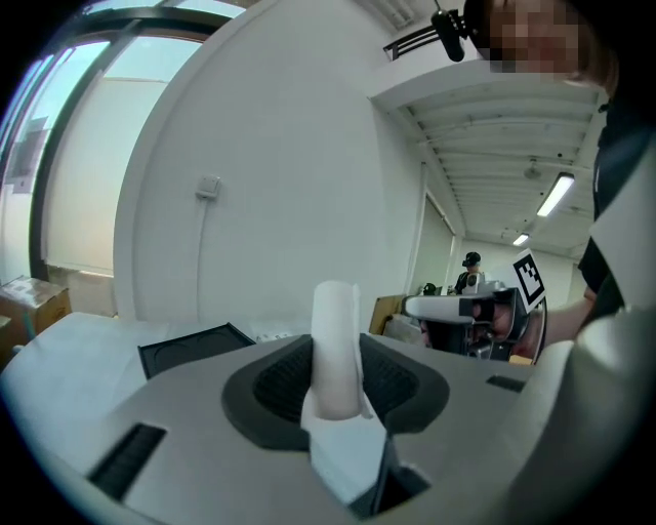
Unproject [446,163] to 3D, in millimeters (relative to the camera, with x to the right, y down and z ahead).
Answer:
(1705, -1420, 1735)

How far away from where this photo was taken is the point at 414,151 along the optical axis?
59.04 inches

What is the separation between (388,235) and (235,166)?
1261 mm

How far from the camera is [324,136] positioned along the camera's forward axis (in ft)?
2.546

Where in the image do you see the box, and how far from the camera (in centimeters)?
(195,347), 25.5 centimeters

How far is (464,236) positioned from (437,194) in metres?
3.188

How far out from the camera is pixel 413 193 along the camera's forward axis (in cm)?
158.2

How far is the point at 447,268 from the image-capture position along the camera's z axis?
4043 mm

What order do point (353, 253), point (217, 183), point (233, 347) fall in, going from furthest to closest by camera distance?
1. point (353, 253)
2. point (217, 183)
3. point (233, 347)

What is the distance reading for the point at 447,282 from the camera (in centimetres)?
411.7

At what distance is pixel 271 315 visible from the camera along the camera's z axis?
0.770 metres

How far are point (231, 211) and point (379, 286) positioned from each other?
1283 mm

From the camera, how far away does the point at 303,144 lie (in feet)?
2.340

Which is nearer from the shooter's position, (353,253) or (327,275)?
(327,275)

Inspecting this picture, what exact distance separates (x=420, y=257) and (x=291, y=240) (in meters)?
2.299

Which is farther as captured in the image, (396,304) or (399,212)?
(396,304)

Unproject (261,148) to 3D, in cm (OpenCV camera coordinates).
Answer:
(-31.8, -52.3, 59.5)

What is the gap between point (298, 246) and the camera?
2.671 feet
